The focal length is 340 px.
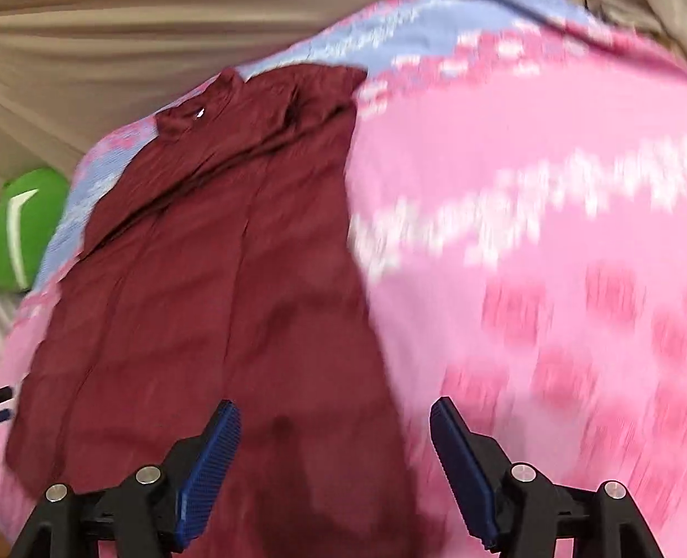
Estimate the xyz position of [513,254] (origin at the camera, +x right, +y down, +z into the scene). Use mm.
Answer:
(92, -15, 169)

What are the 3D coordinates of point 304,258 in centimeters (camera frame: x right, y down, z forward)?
(-2.3, -1.2, 20.9)

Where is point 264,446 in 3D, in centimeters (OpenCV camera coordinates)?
(-3.6, 7.5, 13.9)

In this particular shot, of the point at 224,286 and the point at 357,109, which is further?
the point at 357,109

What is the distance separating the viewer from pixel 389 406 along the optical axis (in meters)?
0.140

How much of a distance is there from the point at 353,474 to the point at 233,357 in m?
0.093

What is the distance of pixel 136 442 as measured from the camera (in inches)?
6.36

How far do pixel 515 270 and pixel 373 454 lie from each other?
0.377 ft

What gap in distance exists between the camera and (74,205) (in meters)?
0.662

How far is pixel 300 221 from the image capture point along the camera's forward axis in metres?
0.234

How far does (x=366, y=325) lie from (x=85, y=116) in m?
0.864

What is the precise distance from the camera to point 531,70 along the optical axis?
0.304 metres

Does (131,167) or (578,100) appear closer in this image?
(578,100)

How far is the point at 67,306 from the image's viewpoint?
370 millimetres

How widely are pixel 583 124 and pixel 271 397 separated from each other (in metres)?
0.326

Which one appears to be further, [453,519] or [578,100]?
[578,100]

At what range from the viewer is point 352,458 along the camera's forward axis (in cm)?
12.7

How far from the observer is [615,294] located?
0.132m

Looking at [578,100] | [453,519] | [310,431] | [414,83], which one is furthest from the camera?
[414,83]

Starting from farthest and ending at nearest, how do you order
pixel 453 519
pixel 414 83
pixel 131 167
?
pixel 131 167
pixel 414 83
pixel 453 519

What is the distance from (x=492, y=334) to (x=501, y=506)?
0.319 feet

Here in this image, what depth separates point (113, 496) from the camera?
0.185 feet

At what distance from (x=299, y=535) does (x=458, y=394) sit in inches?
3.58
